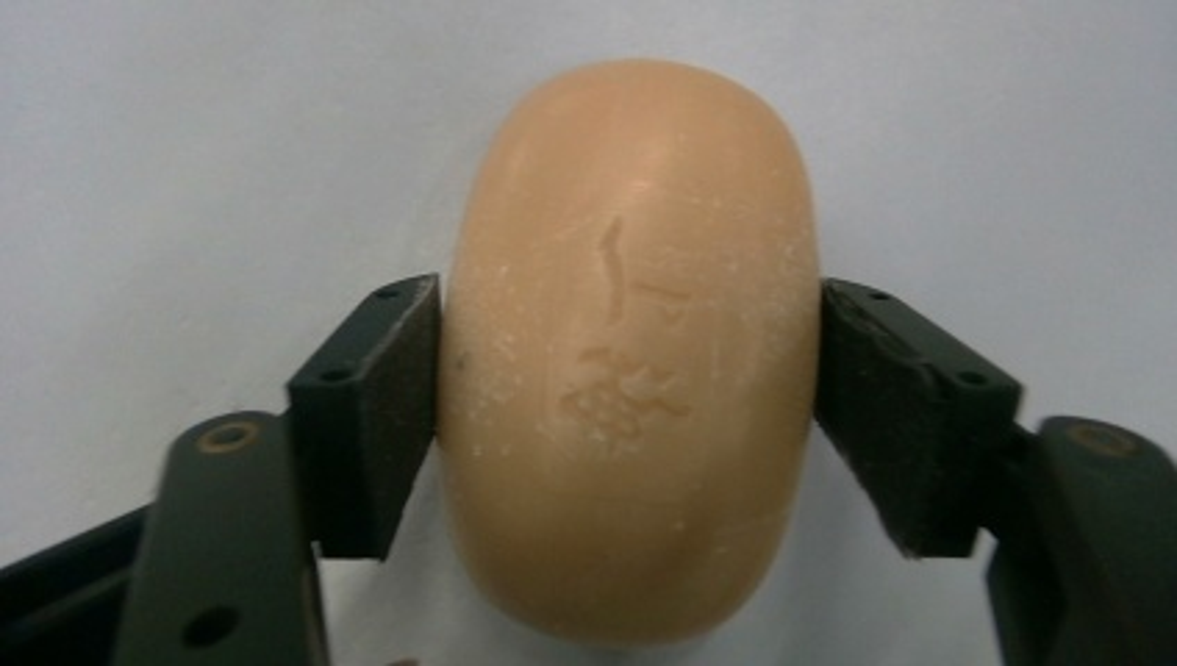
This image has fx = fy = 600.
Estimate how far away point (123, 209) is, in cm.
11.5
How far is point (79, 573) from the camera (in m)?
0.06
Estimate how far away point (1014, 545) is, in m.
0.07
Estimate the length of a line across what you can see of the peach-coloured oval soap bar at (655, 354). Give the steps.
True span ~ 5.5 cm
Edges: (442, 339), (813, 366)
Span in pixels = sqrt((813 - 442)**2 + (366 - 339)**2) = 372 px
